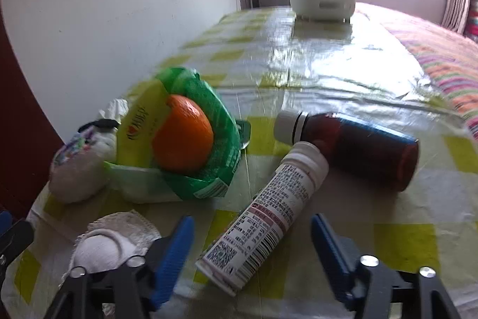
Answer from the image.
1. The orange at (183, 139) width?
0.039 m
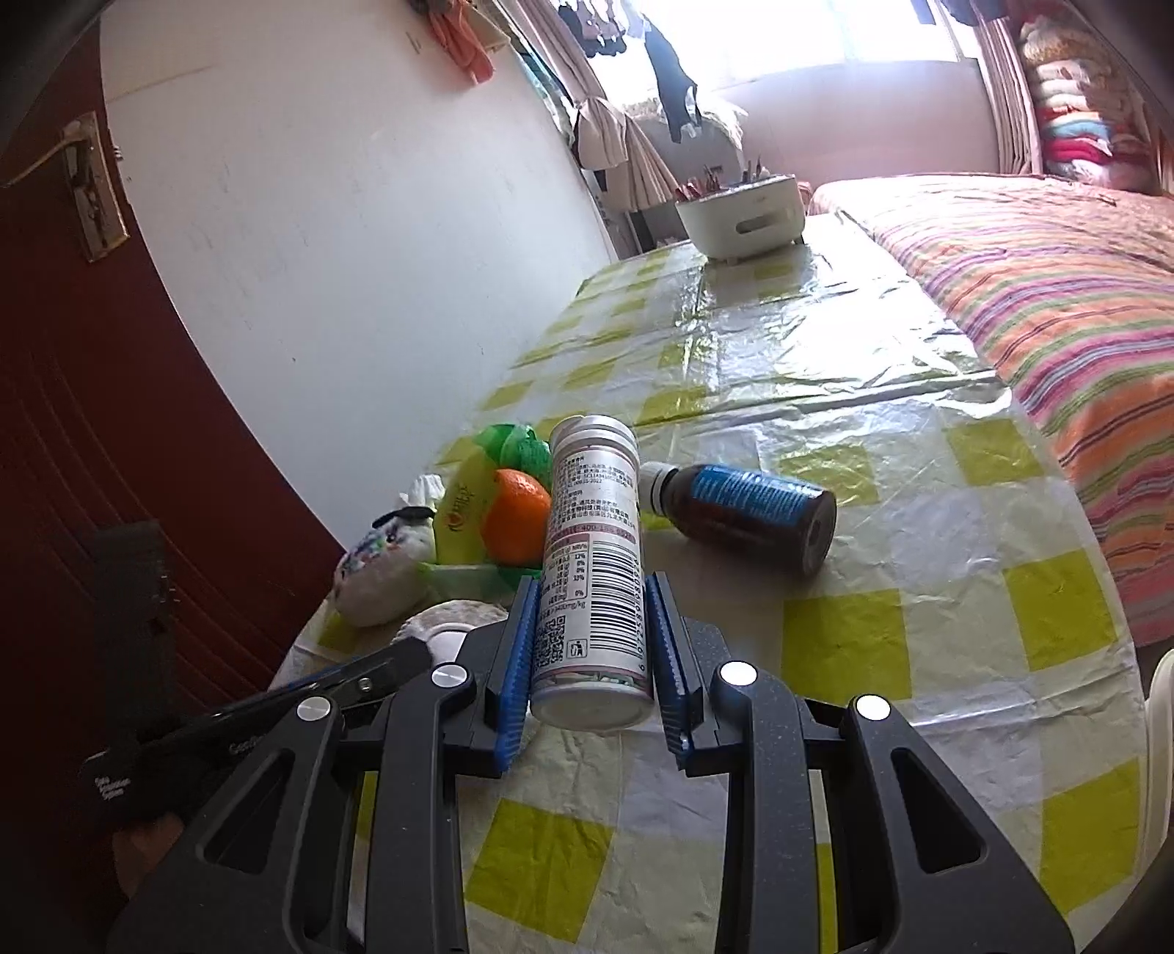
2. The white labelled tube at (593, 566) width?
0.027 m
